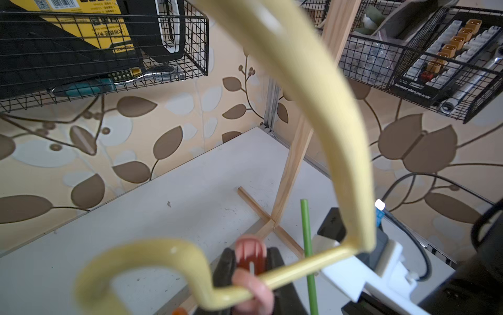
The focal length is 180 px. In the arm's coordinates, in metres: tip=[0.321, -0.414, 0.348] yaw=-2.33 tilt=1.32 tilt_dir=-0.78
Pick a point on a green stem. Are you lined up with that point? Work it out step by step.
Green stem: at (304, 208)
Where the gripper would land if it went straight down: (251, 256)
Gap right in the picture ~ 0.042 m
Gap up in the picture ~ 0.039 m
Picture right, in the arm's axes = (cos(yaw), sin(yaw)) = (cos(-2.33), sin(-2.33)) = (-0.688, -0.725)
Picture up, in the arm's axes = (-sin(yaw), cos(yaw)) = (0.725, -0.688)
Move = gap right * picture right + gap up * picture up = 0.042 * (-0.688, -0.725) + 0.039 * (0.725, -0.688) = (-0.001, -0.057) m
Goal = tip + move = (0.321, -0.414) + (-0.001, -0.057) = (0.320, -0.471) m
Distance to move = sqrt((-0.001)**2 + (-0.057)**2) = 0.057 m
Lined up (within 0.02 m)? 0.057 >= 0.02, so no
